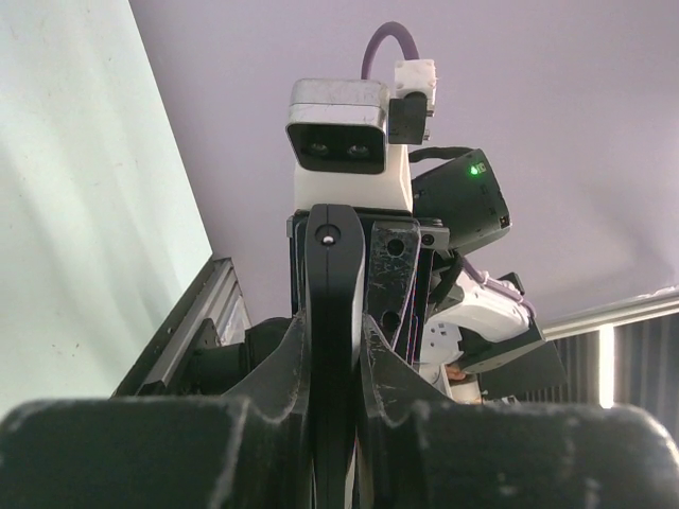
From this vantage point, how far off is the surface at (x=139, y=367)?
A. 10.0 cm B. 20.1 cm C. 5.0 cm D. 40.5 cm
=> D.
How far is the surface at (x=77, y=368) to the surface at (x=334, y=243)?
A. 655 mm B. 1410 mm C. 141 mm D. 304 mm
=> D.
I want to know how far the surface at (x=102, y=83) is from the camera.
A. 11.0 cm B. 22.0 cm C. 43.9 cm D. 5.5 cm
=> C.
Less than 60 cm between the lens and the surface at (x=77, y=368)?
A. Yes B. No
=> A.
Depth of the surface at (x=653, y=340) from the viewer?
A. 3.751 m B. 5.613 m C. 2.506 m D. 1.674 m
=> C.
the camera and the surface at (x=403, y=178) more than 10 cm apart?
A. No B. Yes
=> B.
